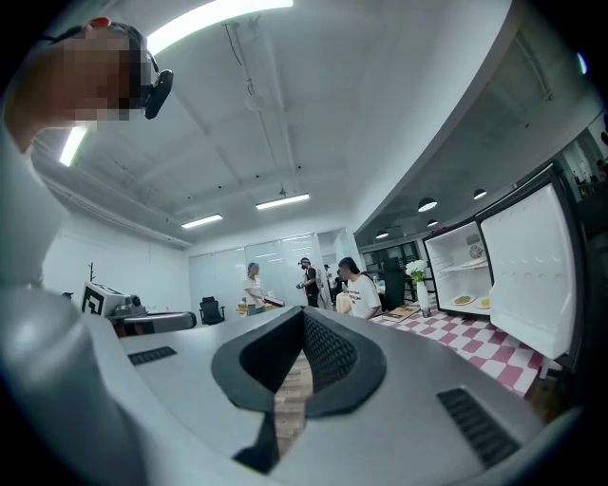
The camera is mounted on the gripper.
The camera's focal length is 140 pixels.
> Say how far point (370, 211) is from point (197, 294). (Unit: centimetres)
548.1 cm
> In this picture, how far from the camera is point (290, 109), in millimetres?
1957 mm
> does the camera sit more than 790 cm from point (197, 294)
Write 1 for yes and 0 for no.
0
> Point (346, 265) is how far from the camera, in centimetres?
159.1 cm
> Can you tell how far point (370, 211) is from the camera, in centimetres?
283.5 cm
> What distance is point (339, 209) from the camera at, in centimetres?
420.1 cm
